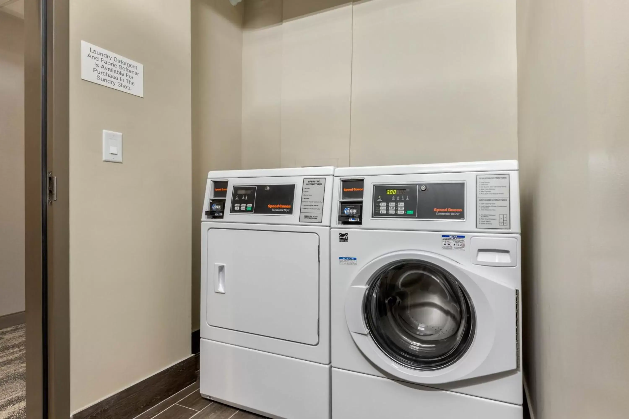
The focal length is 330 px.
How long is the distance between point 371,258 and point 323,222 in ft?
0.80

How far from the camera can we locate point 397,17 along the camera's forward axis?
6.62ft

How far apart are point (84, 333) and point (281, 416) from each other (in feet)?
2.82

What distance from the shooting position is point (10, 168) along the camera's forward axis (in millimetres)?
2672

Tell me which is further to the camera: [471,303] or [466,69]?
[466,69]

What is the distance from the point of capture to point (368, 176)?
4.39 ft

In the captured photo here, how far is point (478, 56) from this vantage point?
183 cm

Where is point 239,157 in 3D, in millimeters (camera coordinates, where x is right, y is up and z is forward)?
(-556, 387, 2457)

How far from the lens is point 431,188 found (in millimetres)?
1220

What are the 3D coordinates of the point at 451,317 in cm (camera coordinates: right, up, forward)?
(51, -40, 123)

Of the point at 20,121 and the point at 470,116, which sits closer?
the point at 470,116

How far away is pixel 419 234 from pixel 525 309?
78 cm

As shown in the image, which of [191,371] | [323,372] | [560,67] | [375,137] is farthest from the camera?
[375,137]

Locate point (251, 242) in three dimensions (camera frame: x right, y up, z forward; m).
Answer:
(-0.28, -0.15, 1.49)

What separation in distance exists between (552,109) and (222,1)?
7.11ft

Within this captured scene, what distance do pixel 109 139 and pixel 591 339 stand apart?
1.65m

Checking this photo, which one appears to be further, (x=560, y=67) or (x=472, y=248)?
(x=472, y=248)

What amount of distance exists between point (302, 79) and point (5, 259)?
270 centimetres

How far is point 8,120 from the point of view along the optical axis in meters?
2.65

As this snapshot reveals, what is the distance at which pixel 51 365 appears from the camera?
121 cm

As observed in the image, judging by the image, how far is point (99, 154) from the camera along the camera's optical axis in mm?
1345

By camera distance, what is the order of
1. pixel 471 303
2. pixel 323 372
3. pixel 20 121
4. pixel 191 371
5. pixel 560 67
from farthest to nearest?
pixel 20 121 > pixel 191 371 > pixel 323 372 > pixel 471 303 > pixel 560 67

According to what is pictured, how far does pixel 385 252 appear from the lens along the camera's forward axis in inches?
48.9
